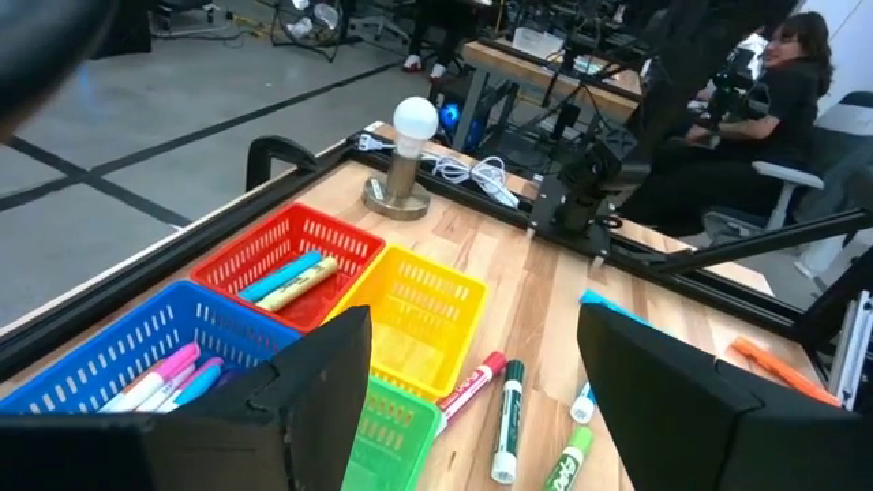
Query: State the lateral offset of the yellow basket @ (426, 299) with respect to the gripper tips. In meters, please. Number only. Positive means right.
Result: -0.025
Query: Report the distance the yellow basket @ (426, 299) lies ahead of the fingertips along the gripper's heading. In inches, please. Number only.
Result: 12.7
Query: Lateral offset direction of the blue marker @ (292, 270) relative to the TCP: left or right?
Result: left
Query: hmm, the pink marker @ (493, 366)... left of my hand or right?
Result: right
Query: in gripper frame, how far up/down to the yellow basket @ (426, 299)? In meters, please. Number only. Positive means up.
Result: -0.153
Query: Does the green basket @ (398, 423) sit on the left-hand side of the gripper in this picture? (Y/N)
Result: Y
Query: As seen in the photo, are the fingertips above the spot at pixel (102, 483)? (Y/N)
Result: Y
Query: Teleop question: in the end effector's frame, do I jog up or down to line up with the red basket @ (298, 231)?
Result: down
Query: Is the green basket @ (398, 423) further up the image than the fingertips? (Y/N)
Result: N
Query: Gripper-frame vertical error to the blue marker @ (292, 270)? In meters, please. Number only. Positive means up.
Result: -0.117
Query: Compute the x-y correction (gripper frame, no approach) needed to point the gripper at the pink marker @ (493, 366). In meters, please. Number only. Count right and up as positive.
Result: [0.039, -0.190]
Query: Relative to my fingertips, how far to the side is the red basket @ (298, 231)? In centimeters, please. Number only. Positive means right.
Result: -16.4
